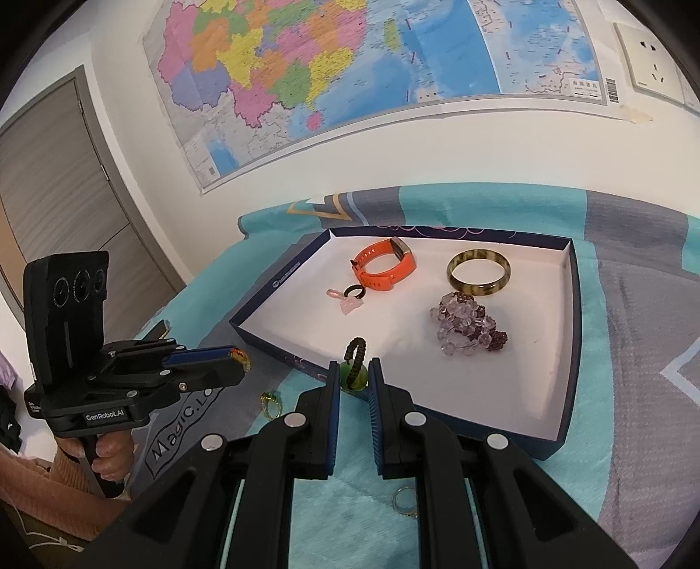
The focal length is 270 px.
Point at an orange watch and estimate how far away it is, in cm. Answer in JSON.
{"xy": [380, 281], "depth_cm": 25.1}
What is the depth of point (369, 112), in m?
0.300
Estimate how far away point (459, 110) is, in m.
0.240
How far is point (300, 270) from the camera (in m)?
0.328
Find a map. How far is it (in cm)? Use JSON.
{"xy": [327, 75], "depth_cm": 28.0}
